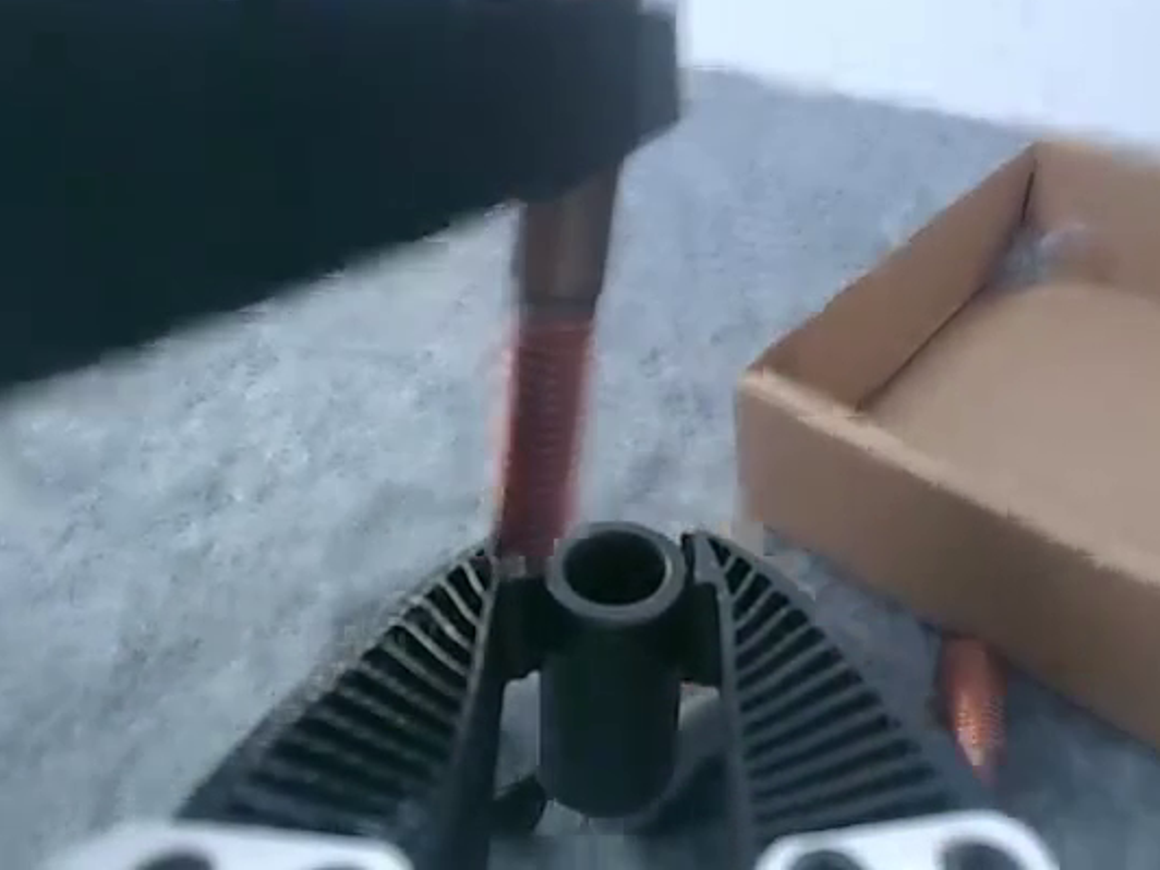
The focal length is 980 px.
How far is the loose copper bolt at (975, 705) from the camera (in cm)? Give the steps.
Real size ≈ 1.0 cm
Opposite edges: (945, 705), (1004, 705)
Size in the image = 1004 - 945 = 59 px
Distance from the camera = focal length × real size / size in the image = 980 × 1.0 / 59 = 16.6 cm
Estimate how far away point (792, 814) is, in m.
0.082
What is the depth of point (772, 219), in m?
0.320
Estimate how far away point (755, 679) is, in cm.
9.9
